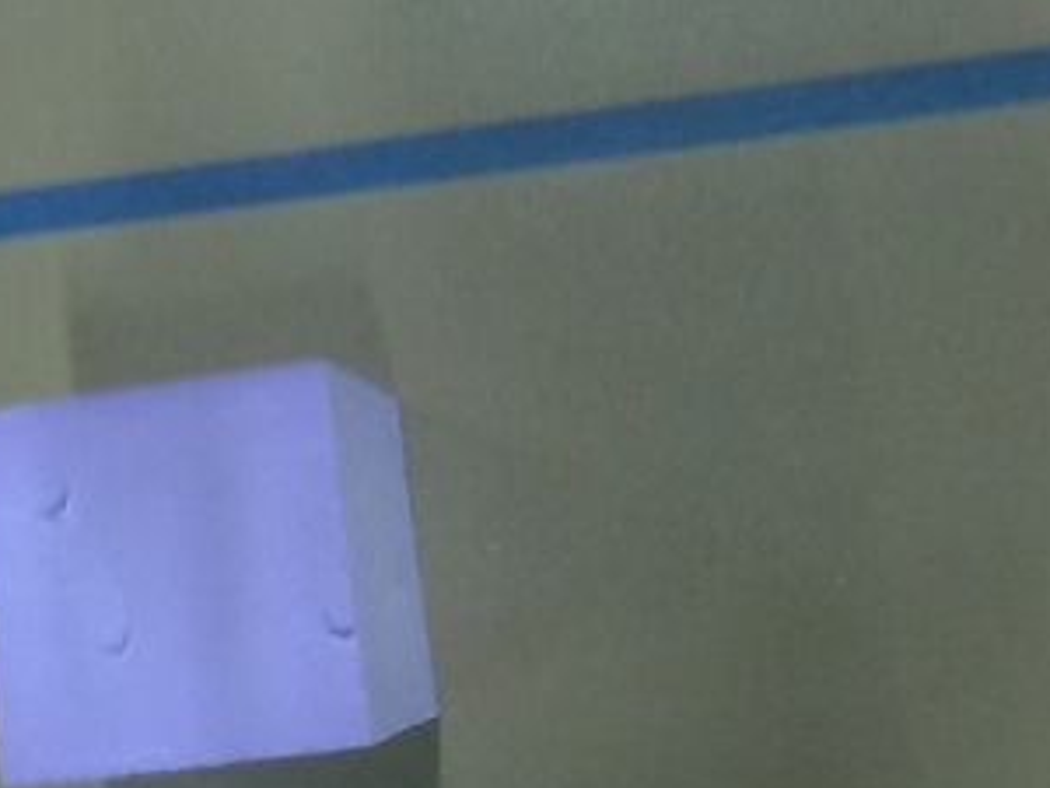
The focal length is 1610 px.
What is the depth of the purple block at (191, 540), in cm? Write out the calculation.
Actual size ≈ 6.0 cm
Edge pixels: (171, 383), (221, 761)
Size in pixels = √((221 − 171)² + (761 − 383)²) = 381 px
Distance from the camera = focal length × actual size / size in pixels = 1610 × 6.0 / 381 = 25.4 cm
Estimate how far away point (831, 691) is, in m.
0.292
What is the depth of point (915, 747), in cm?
28.8
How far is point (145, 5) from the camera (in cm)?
33.1
